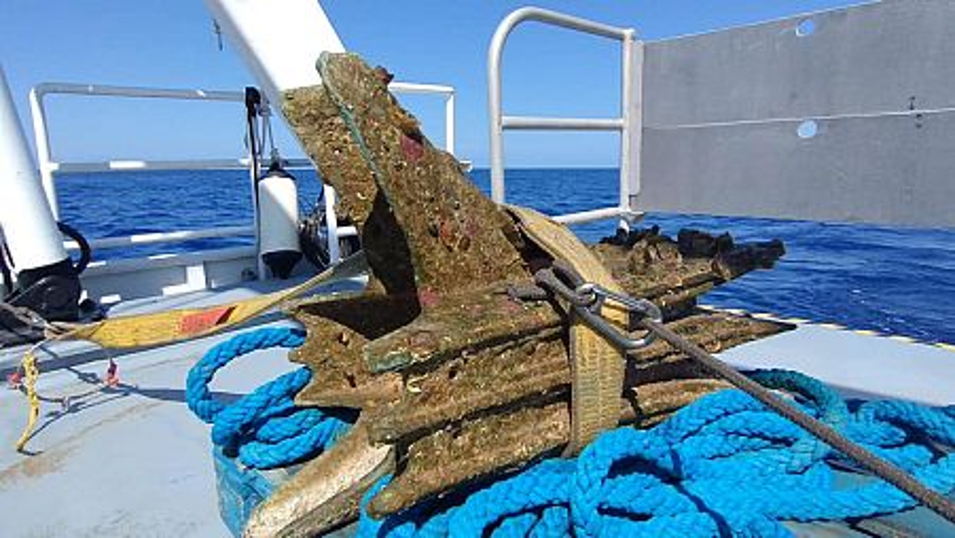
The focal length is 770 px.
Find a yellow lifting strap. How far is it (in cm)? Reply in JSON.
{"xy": [174, 325], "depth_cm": 187.4}
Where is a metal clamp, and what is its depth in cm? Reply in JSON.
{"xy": [596, 303], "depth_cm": 108.9}
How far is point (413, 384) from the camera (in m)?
1.05
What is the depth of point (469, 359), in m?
1.08
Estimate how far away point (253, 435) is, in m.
1.37
